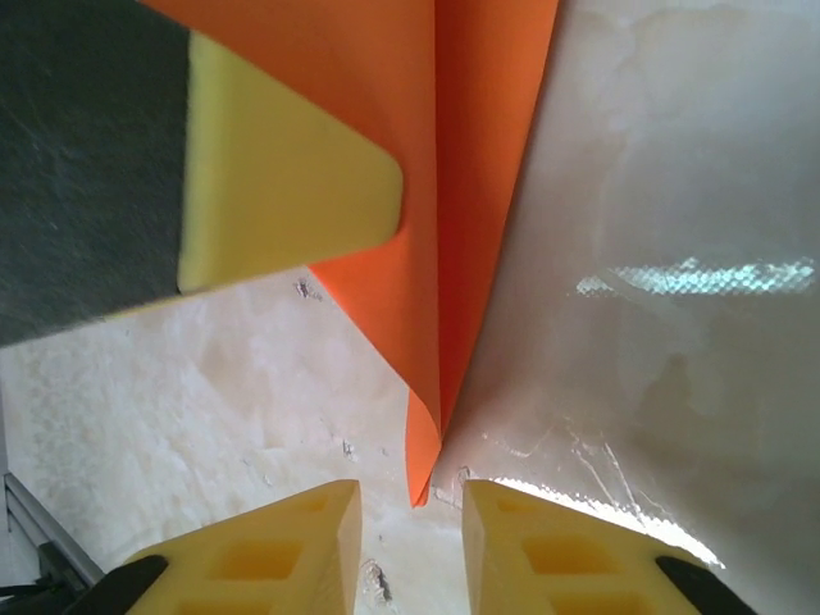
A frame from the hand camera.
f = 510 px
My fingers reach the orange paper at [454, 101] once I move 1 cm right, 7 cm up and 5 cm forward.
